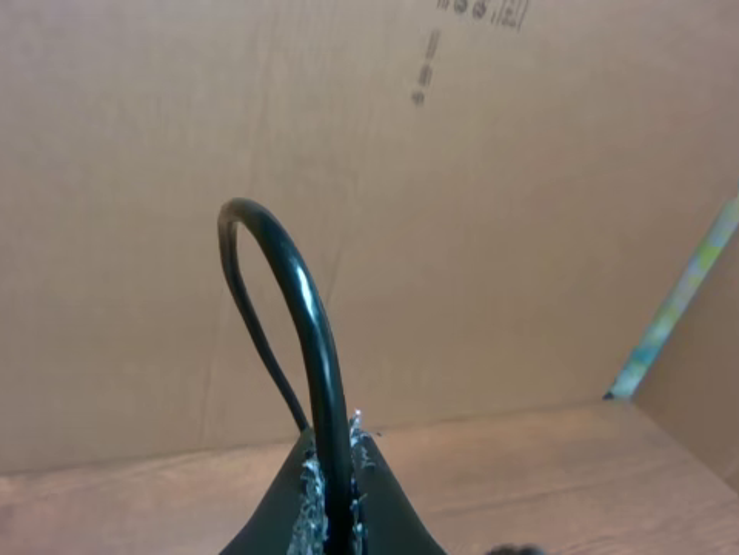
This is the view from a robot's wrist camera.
For my depth test, please say which of the point at (199, 113) and the point at (182, 449) is the farther object. Reply in plain English.
Answer: Looks like the point at (182, 449).
At what distance from the camera does the point at (573, 504) appear? Reply in plain English.
Answer: 79 cm or so.
What distance separates the point at (342, 147) from the camera? Reply in plain English.
Answer: It's 57 cm away.
I'm trying to tell which is farther from the camera, the point at (424, 54) or the point at (230, 31). Reply in plain English.
Answer: The point at (424, 54), I'd say.
depth from camera for the point at (308, 195)
Reply in plain English.
Answer: About 59 cm from the camera.
